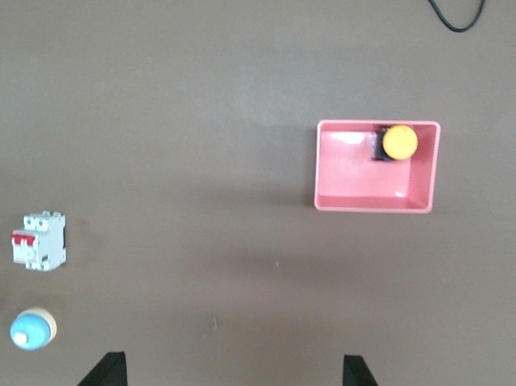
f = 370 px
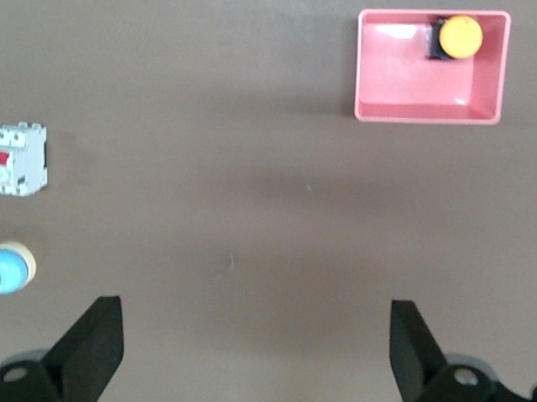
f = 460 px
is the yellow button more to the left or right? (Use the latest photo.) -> right
